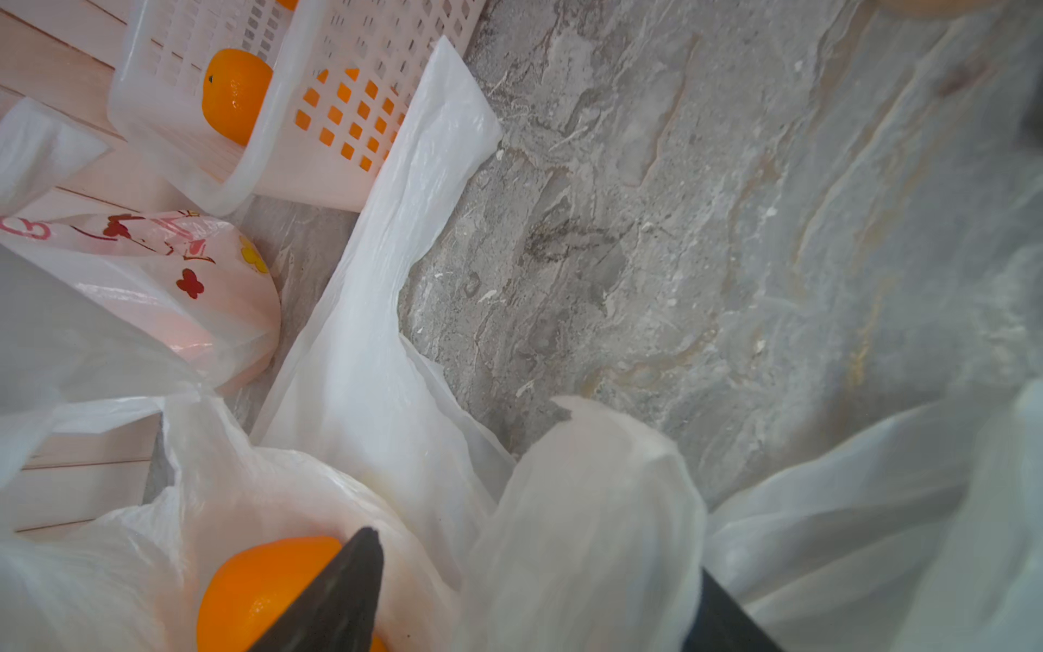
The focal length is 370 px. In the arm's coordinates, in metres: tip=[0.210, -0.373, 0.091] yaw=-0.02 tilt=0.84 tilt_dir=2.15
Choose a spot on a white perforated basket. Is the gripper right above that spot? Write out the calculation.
White perforated basket: pixel (345, 52)
Where the gripper would land: (606, 487)
Error right in the picture ≈ -0.084 m
Error up in the picture ≈ 0.181 m
Picture right, in the arm's axes = (cos(yaw), sin(yaw)) = (cos(-0.02), sin(-0.02)) = (1.000, -0.020)
Picture up, in the arm's axes = (-sin(yaw), cos(yaw)) = (0.020, 1.000)
Move = error right * picture right + error up * picture up = -0.084 * (1.000, -0.020) + 0.181 * (0.020, 1.000) = (-0.080, 0.183) m
Target = tip + move = (0.210, -0.373) + (-0.080, 0.183) = (0.130, -0.190) m
Length of the move = sqrt((-0.080)^2 + 0.183^2) = 0.200 m
Lined up (within 0.02 m)? 0.200 >= 0.02, so no
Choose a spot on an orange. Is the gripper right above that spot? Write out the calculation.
Orange: pixel (237, 80)
Where the gripper would land: (606, 487)
Error right in the picture ≈ -0.286 m
Error up in the picture ≈ 0.292 m
Picture right, in the arm's axes = (cos(yaw), sin(yaw)) = (cos(-0.02), sin(-0.02)) = (1.000, -0.020)
Picture up, in the arm's axes = (-sin(yaw), cos(yaw)) = (0.020, 1.000)
Move = error right * picture right + error up * picture up = -0.286 * (1.000, -0.020) + 0.292 * (0.020, 1.000) = (-0.280, 0.298) m
Target = tip + move = (0.210, -0.373) + (-0.280, 0.298) = (-0.070, -0.075) m
Length of the move = sqrt((-0.280)^2 + 0.298^2) = 0.409 m
Lined up (within 0.02 m)? 0.409 >= 0.02, so no
